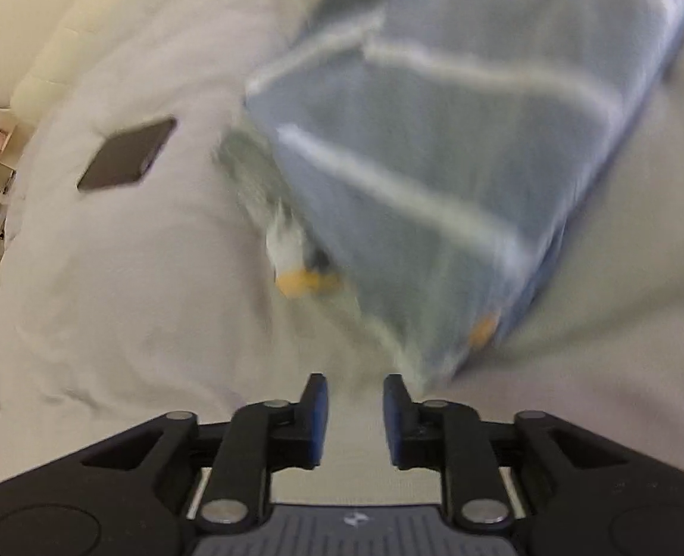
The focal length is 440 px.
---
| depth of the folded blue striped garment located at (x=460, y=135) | 0.19 m |
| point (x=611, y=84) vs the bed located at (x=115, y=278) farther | the bed located at (x=115, y=278) |
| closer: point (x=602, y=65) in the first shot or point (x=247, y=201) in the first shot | point (x=602, y=65) in the first shot |
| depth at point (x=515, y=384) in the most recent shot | 0.17 m |
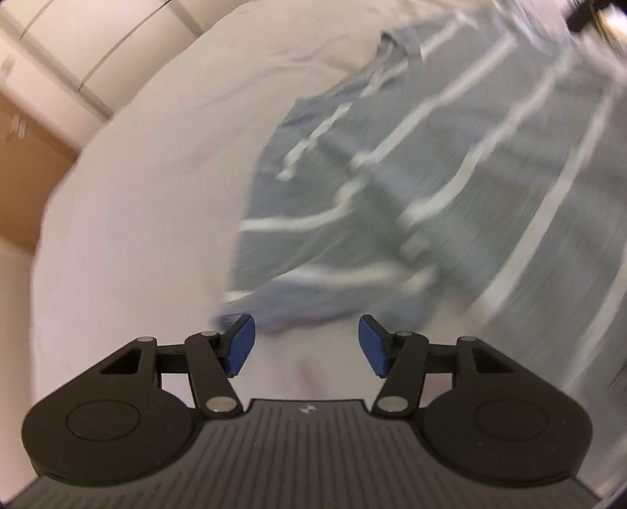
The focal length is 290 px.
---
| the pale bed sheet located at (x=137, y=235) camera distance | 0.32 m |
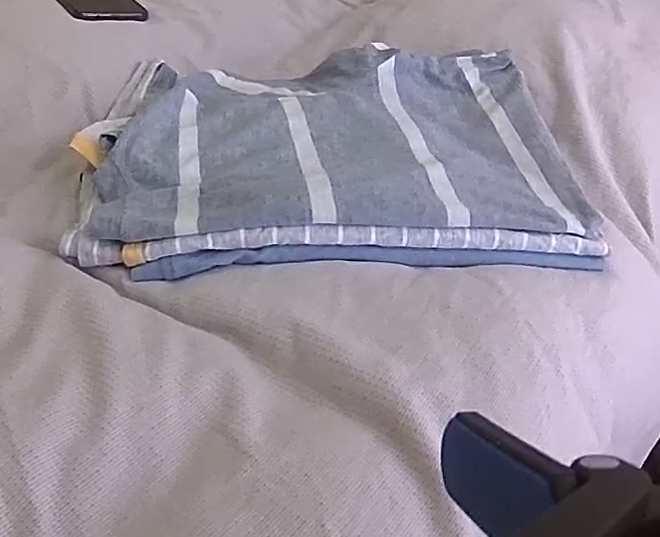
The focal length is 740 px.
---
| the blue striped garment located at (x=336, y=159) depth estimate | 0.48 m |
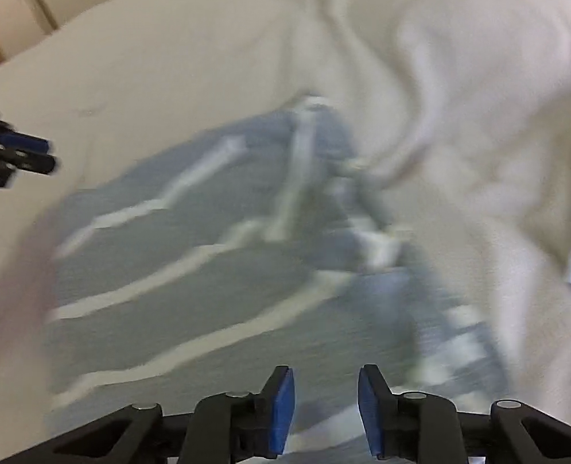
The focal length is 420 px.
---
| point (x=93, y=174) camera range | 0.39 m |
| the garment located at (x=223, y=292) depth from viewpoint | 0.26 m |
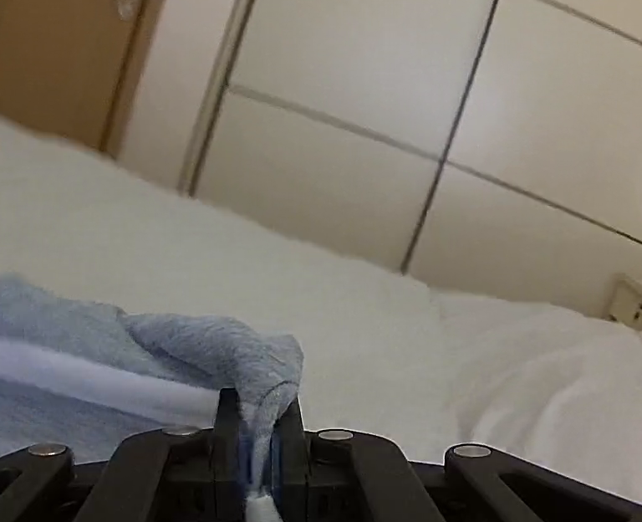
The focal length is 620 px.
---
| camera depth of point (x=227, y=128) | 1.71 m |
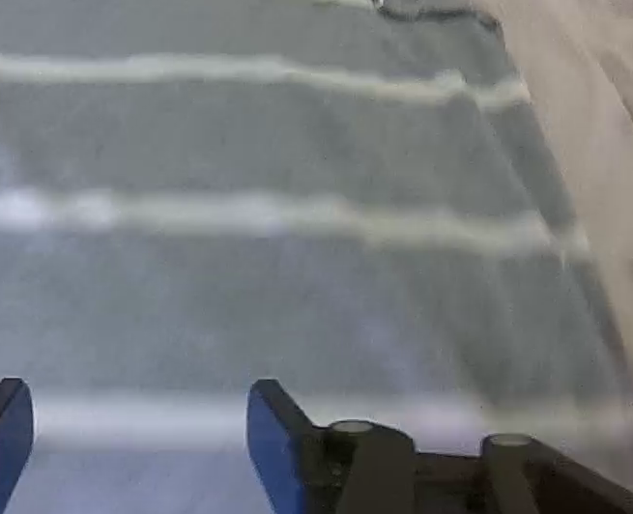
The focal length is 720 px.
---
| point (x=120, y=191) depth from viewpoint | 0.26 m |
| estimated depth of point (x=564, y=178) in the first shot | 0.16 m |
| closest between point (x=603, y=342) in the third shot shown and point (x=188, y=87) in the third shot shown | point (x=603, y=342) in the third shot shown |
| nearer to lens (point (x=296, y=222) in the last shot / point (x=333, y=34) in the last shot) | point (x=296, y=222) in the last shot |
